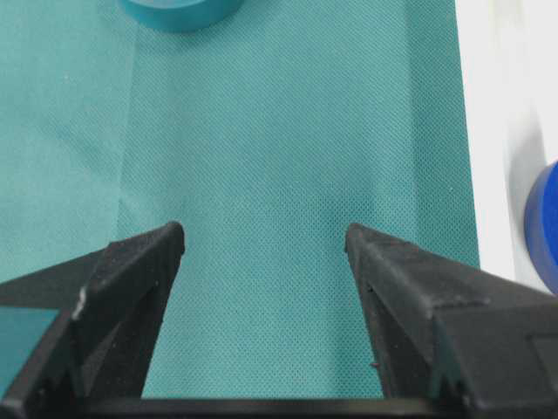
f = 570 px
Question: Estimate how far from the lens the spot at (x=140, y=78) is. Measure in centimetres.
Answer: 25.6 cm

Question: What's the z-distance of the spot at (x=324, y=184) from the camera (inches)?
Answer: 9.3 in

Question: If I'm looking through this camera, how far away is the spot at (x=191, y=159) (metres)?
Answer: 0.245 m

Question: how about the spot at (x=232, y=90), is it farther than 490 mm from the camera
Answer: no

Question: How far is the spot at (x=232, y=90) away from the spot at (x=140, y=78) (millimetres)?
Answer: 43 mm

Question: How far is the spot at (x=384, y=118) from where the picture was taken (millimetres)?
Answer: 243 mm

